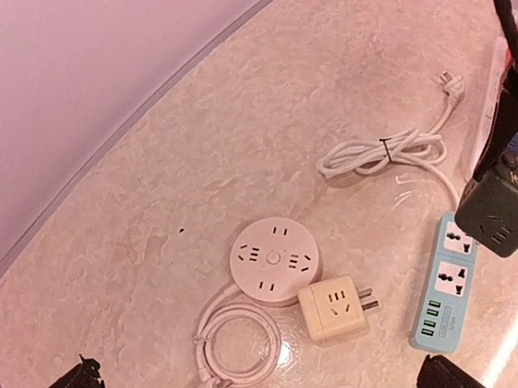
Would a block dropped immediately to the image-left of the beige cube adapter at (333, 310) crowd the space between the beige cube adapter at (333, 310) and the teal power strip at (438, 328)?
No.
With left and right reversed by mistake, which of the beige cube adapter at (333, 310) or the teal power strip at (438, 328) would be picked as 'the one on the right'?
The beige cube adapter.
